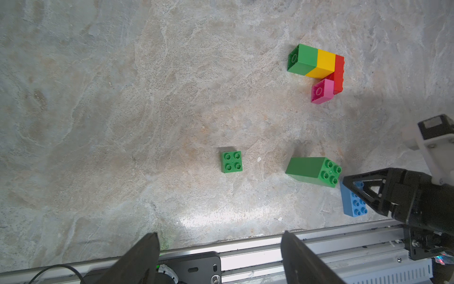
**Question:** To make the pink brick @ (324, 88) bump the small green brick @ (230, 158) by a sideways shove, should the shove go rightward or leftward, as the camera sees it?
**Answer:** leftward

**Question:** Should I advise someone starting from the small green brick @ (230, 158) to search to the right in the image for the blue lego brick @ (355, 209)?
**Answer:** yes

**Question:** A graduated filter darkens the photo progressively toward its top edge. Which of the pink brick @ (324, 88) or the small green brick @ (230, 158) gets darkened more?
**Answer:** the pink brick

